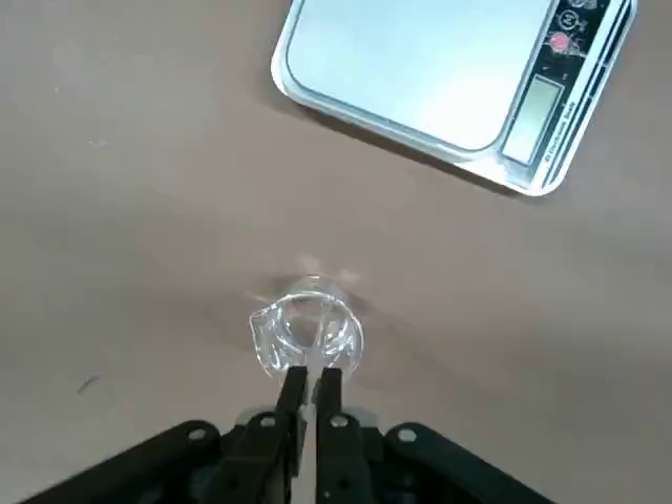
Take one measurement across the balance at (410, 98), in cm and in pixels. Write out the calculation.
Physical span ≈ 20.1 cm
Edge pixels: (290, 98), (600, 98)
Apparent span = 600 − 290 = 310 px
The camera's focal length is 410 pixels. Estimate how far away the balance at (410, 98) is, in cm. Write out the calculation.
Distance = focal length × physical span / apparent span = 410 × 20.1 / 310 = 26.6 cm
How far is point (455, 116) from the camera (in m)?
0.248
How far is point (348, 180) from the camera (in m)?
0.284
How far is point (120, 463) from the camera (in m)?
0.092
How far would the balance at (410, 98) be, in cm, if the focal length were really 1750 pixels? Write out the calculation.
Distance = focal length × physical span / apparent span = 1750 × 20.1 / 310 = 113.5 cm
